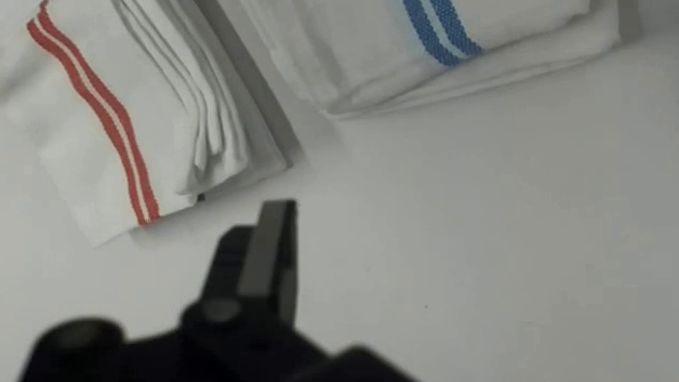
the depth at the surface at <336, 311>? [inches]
It's 19.8 inches away.
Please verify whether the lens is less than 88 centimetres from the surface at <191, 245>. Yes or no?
Yes
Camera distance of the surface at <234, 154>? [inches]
About 16.3 inches from the camera.
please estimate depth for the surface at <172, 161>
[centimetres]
The depth is 44.4 centimetres.
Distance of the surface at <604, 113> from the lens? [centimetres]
Roughly 36.1 centimetres.
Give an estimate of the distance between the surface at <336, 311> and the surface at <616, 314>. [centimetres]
About 17.3 centimetres apart.
